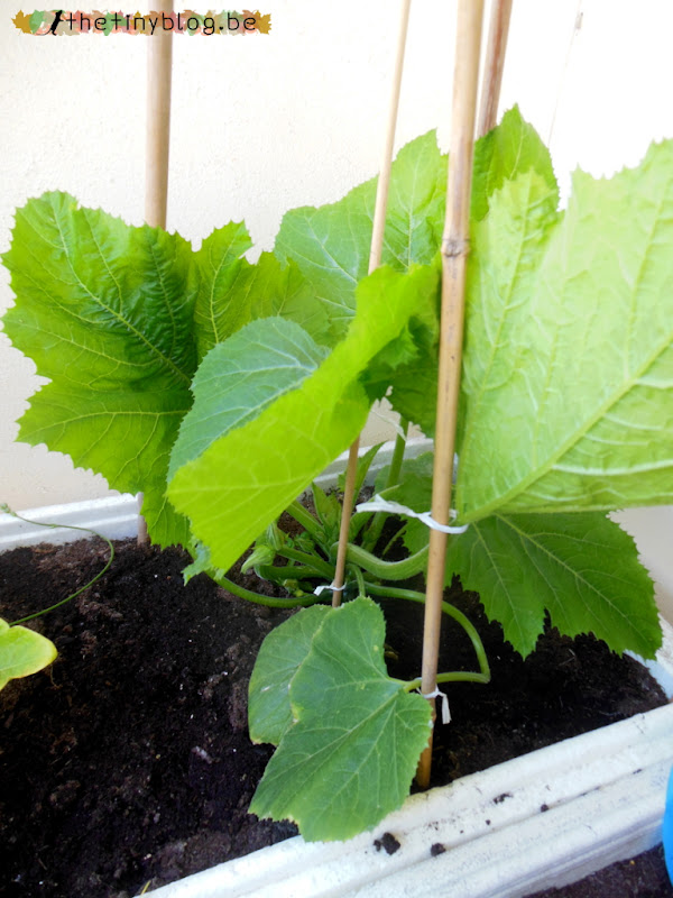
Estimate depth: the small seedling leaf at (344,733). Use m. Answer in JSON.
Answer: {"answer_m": 0.447}
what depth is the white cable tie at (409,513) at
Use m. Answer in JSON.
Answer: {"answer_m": 0.431}
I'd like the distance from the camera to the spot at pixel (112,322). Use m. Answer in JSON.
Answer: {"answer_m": 0.498}
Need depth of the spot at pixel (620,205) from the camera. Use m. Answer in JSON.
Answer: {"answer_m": 0.330}
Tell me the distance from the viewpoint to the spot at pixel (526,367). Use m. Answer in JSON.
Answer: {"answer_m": 0.377}
